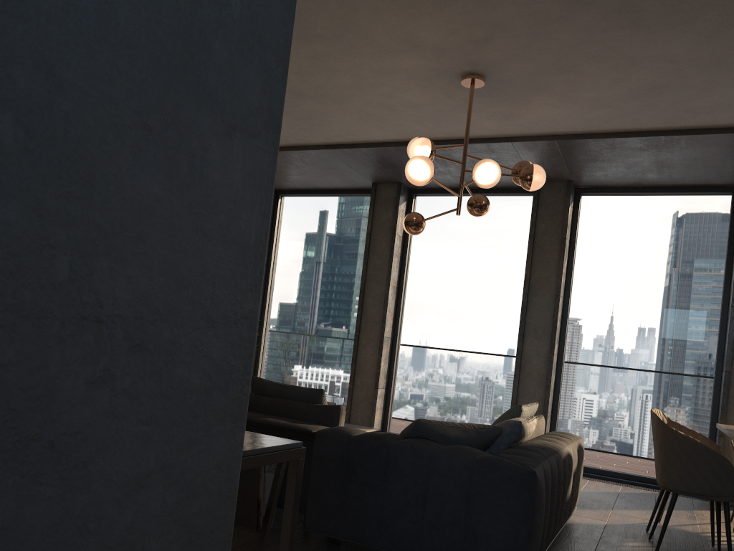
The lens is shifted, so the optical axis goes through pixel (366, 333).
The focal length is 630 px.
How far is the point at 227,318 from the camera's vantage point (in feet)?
2.50

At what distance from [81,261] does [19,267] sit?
0.06m

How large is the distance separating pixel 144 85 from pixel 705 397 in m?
6.59

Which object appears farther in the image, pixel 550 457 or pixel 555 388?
pixel 555 388

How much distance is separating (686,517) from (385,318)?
3.65m

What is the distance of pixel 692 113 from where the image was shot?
475 cm

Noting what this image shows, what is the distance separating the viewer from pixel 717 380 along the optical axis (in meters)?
6.07

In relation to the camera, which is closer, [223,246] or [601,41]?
[223,246]

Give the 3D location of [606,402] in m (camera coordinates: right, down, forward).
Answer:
(2.47, 0.71, 6.51)

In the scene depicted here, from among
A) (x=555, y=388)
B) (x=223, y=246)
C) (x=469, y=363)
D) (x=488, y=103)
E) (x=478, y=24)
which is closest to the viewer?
(x=223, y=246)

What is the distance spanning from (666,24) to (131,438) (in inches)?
159

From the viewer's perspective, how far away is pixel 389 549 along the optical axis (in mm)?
3009

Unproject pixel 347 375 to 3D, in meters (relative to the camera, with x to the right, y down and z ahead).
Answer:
(-0.24, 0.52, 7.80)

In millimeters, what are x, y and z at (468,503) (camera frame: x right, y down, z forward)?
(459, 767, 2862)

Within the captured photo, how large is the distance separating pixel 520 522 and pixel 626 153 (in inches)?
160

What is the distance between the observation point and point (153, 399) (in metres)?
0.66

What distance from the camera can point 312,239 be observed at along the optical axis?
8154 millimetres

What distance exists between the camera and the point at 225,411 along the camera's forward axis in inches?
30.5

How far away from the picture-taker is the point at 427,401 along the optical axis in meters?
7.33

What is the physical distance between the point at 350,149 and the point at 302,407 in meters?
3.64

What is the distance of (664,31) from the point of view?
3.69m

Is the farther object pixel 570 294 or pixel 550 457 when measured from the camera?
pixel 570 294

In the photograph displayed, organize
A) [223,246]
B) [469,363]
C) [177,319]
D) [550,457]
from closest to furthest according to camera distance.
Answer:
1. [177,319]
2. [223,246]
3. [550,457]
4. [469,363]
